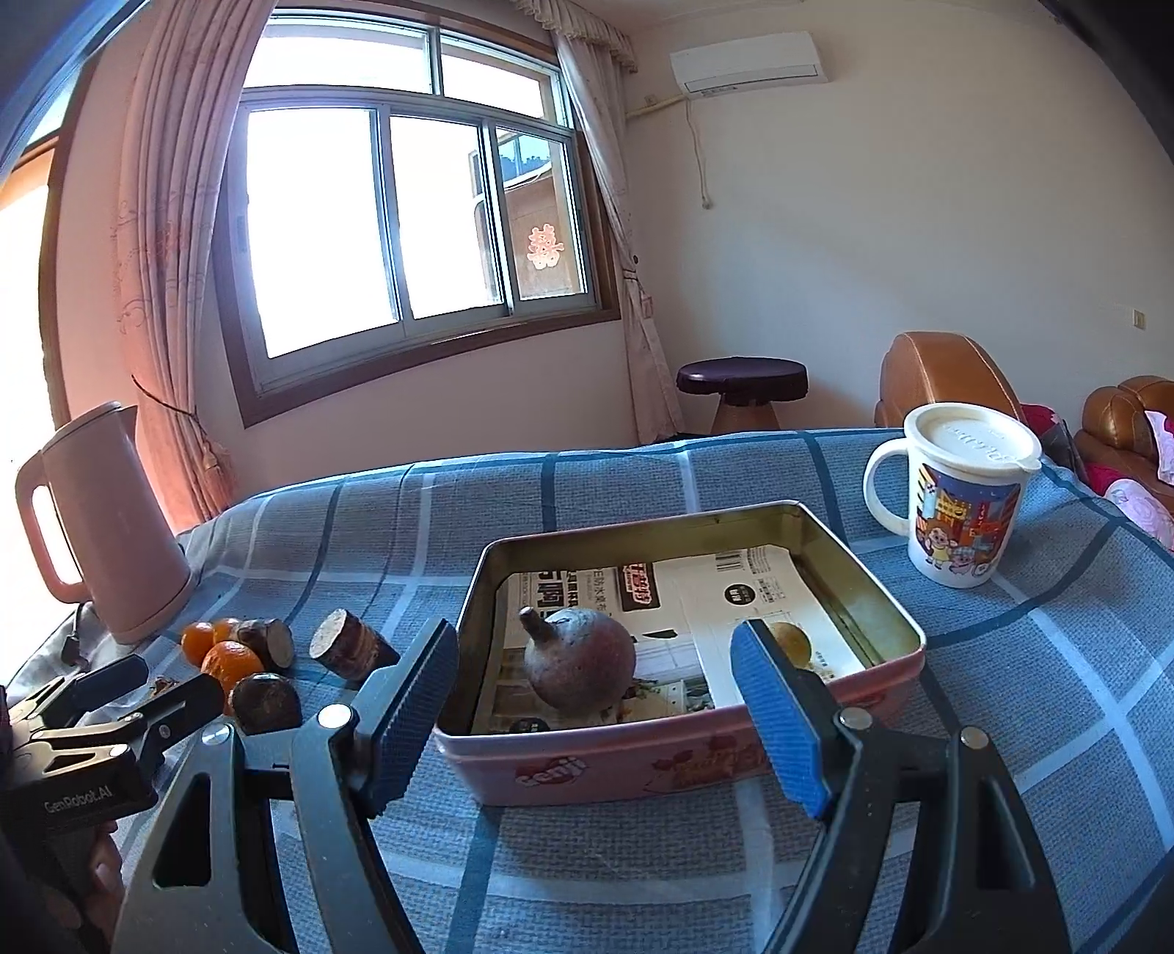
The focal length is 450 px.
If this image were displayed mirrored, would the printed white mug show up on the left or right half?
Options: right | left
left
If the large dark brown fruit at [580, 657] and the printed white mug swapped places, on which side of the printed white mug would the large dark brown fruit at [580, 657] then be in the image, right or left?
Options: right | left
right
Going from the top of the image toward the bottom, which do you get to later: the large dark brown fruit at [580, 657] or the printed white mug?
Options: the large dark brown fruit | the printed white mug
the large dark brown fruit
